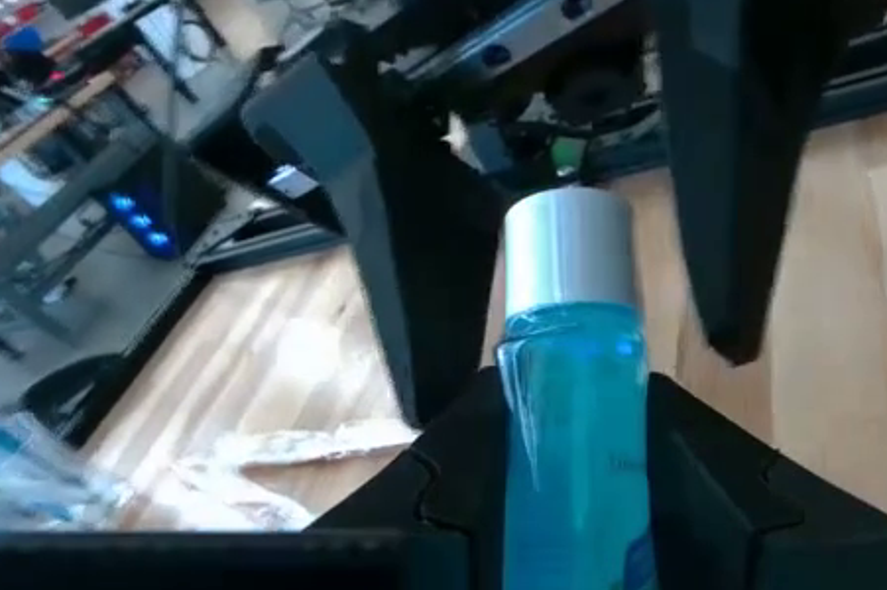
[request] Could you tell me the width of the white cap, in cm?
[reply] 2.1 cm, roughly.
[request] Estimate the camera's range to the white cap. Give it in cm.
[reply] It's roughly 10.1 cm from the lens.
